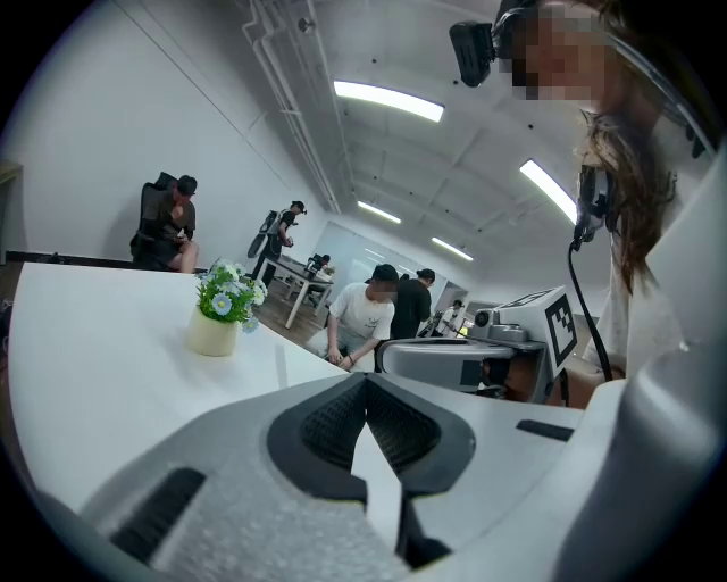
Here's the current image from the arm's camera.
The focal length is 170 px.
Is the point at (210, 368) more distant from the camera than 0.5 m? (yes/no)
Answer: no
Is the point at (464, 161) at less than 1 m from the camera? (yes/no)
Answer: no
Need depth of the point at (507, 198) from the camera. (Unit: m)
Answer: ~2.52 m
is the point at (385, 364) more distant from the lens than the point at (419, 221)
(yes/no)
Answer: no
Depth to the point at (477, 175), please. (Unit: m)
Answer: ~2.50 m
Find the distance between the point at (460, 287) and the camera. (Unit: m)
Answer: ~5.00 m
